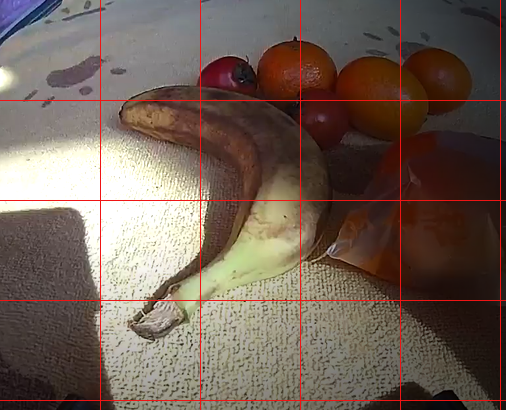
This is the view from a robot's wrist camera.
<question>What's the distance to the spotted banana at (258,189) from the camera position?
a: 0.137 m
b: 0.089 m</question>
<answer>a</answer>
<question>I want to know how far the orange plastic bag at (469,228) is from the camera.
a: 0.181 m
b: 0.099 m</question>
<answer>b</answer>
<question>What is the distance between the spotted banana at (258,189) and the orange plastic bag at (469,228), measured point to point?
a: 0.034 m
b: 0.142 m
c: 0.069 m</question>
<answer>c</answer>
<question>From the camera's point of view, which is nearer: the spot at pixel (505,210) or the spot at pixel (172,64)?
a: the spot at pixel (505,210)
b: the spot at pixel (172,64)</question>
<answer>a</answer>
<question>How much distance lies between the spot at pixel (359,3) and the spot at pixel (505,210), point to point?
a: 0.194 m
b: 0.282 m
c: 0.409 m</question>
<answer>b</answer>
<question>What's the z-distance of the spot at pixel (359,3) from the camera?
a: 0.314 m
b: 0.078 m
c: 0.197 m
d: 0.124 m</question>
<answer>a</answer>
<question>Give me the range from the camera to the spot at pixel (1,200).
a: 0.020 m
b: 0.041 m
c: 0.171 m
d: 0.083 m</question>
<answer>c</answer>
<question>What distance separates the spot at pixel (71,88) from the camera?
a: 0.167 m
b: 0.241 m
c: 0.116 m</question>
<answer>b</answer>
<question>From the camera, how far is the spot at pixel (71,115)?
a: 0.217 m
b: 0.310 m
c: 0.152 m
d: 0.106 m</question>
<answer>a</answer>
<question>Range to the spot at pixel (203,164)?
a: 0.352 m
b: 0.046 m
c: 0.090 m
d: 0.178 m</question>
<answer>d</answer>
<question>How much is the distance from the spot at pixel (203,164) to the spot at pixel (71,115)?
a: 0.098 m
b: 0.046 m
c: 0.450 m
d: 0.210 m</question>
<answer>a</answer>
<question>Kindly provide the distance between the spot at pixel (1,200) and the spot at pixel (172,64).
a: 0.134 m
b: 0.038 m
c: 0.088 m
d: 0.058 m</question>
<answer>a</answer>
